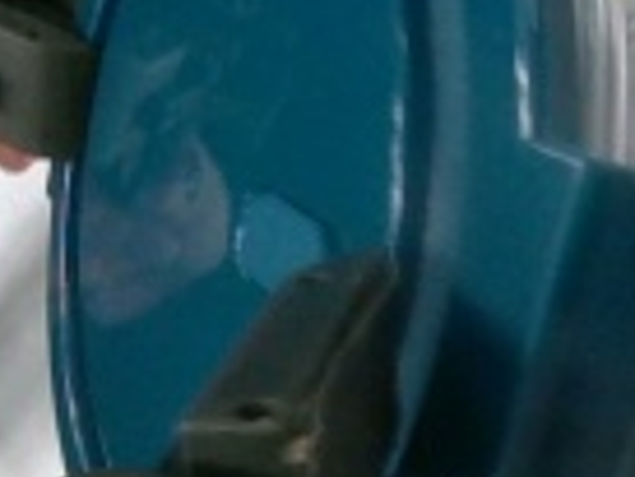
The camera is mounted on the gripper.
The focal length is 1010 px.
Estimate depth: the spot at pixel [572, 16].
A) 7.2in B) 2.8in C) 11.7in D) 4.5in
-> D) 4.5in
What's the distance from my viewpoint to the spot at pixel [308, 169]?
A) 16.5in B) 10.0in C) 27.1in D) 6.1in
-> D) 6.1in
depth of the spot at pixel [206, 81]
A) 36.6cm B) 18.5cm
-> B) 18.5cm
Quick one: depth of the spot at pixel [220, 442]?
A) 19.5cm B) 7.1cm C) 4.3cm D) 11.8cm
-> B) 7.1cm
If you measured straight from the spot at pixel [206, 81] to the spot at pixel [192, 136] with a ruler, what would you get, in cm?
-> 1.0cm
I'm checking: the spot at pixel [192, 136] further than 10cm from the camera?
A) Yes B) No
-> A) Yes
